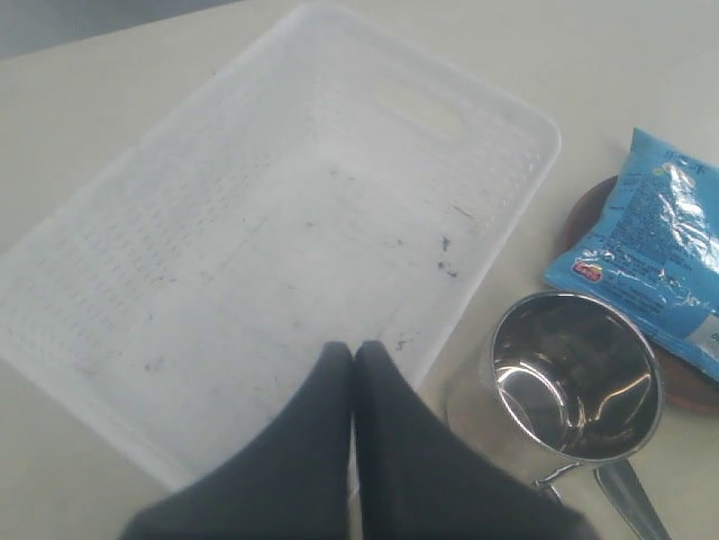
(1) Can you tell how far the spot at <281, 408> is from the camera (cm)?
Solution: 27.1 cm
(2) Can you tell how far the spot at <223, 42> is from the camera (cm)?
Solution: 38.5 cm
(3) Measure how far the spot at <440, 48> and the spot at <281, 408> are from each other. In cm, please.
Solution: 28.1 cm
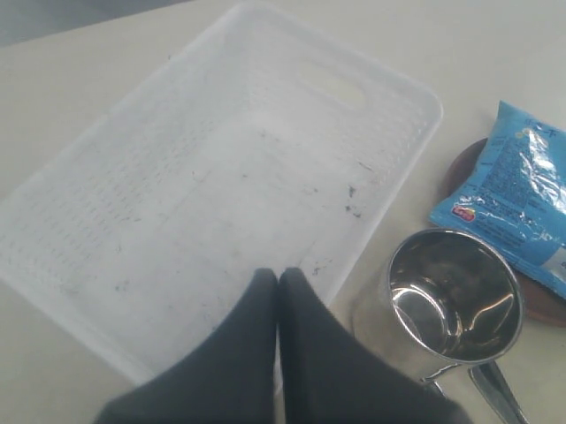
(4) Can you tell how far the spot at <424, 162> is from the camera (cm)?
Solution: 35.0 cm
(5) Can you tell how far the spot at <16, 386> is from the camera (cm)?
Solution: 24.7 cm
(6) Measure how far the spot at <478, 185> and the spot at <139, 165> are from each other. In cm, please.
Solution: 22.7 cm
